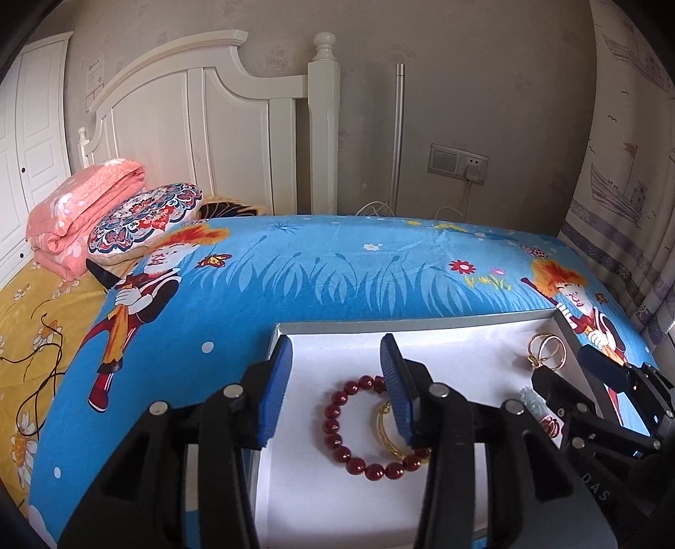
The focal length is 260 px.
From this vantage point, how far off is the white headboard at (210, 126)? 0.679 m
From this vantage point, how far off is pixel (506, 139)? 0.549 m
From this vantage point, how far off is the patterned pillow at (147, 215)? 0.492 m
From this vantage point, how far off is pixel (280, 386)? 0.094 m
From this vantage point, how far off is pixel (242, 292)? 0.276 m
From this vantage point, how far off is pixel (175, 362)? 0.197 m
